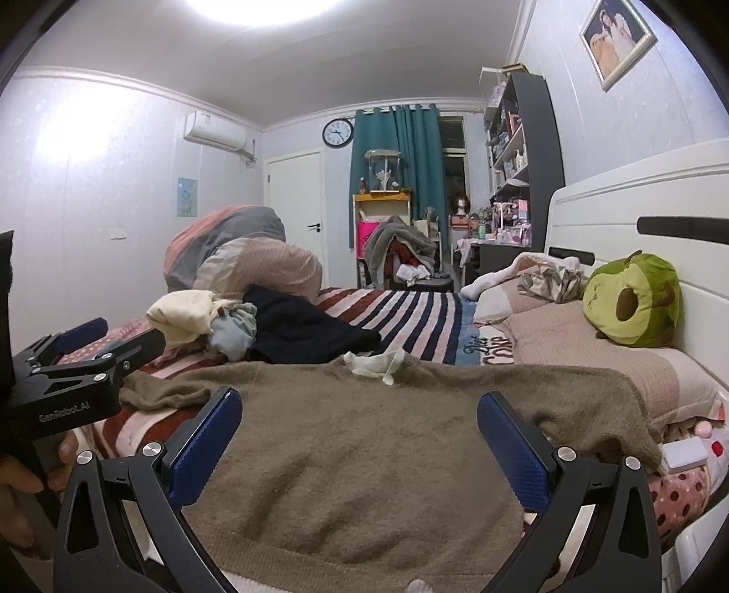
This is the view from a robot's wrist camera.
Query: Can you tell if pixel x=427, y=150 is closer to the camera than pixel x=225, y=327? Write 1 for yes and 0 for no.
Result: 0
Query: Pixel x=464, y=511 or pixel x=293, y=155: which one is nearer the camera?
Result: pixel x=464, y=511
Query: Of the two, pixel x=411, y=167 and pixel x=250, y=519, which is closest to the camera?
Result: pixel x=250, y=519
Query: Determine whether pixel x=453, y=452 is positioned at a distance of less than 0.2 metres from the camera. Write 1 for yes and 0 for no.
Result: 0
Query: how far is pixel x=250, y=519 from pixel x=427, y=150 in real life
Answer in m. Leave out the unit.
Result: 3.33
